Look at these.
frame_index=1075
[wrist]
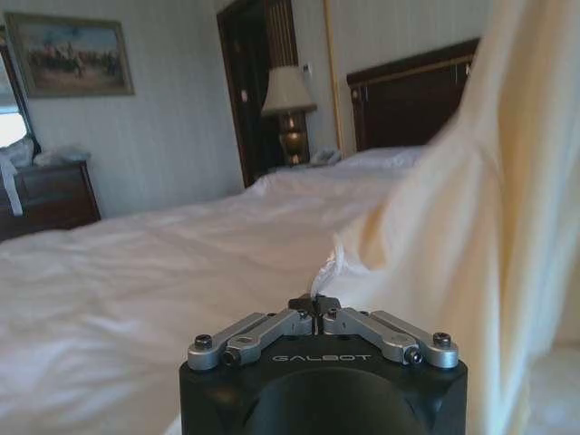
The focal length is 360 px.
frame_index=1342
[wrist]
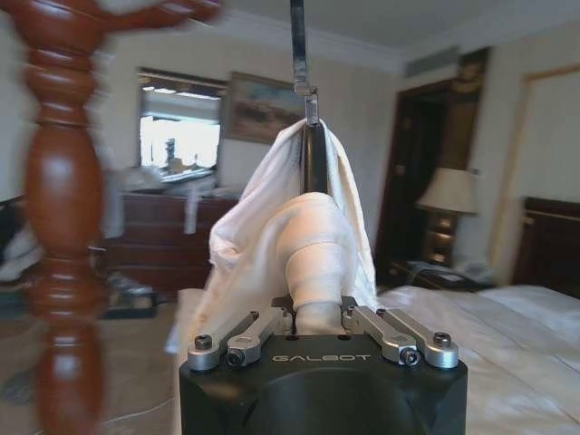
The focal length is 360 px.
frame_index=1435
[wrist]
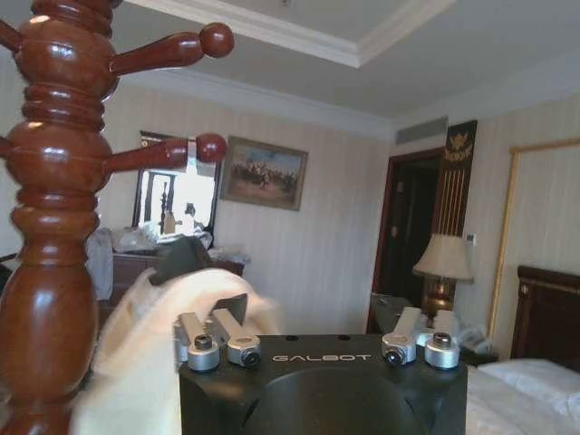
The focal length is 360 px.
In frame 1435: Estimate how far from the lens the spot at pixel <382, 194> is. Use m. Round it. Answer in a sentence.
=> It's about 4.0m away.
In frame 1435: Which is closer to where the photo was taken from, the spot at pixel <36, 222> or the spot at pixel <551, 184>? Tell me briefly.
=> the spot at pixel <36, 222>
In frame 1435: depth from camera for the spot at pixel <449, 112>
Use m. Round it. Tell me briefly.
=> Close to 3.1m.
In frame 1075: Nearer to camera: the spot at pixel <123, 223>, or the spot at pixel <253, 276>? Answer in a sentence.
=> The spot at pixel <253, 276> is in front.
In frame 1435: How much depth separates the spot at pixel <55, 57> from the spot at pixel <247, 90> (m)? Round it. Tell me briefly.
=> Roughly 3.1m farther from the camera.
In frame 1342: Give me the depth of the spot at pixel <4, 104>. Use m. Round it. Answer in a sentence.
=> The depth is 2.8m.
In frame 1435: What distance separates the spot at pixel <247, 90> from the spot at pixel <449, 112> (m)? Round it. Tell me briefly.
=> Around 1.9m.
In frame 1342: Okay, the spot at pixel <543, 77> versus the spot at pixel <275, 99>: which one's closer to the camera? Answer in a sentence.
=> Pretty sure it's the spot at pixel <543, 77>.
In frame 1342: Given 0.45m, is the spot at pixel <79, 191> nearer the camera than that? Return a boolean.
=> true
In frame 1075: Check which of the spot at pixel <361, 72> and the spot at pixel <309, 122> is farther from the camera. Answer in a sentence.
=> The spot at pixel <309, 122> sits farther back.
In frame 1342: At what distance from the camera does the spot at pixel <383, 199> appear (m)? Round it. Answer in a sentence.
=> Its depth is about 3.9m.
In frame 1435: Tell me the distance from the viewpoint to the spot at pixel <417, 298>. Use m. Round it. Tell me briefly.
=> Estimated at 3.8m.
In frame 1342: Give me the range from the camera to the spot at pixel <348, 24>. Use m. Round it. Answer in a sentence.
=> It's roughly 3.2m from the lens.
